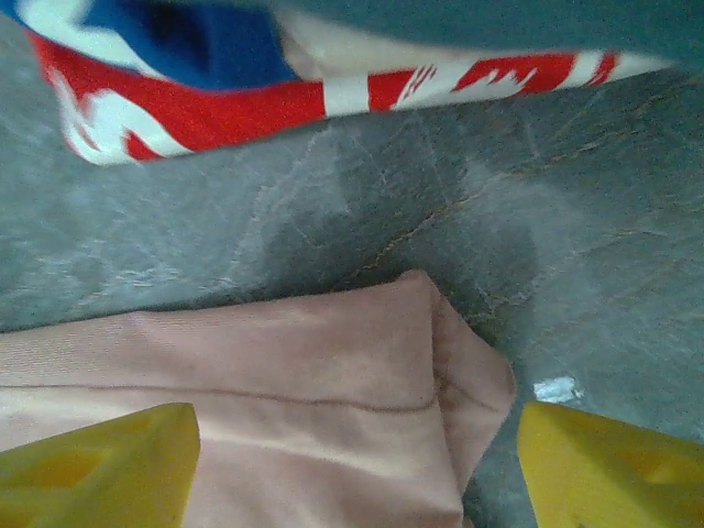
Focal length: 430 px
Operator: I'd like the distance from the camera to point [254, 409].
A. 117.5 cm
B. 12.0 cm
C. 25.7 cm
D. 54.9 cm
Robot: B
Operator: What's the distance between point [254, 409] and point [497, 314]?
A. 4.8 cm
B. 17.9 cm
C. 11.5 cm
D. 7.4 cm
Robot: D
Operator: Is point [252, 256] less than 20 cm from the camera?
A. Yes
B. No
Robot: A
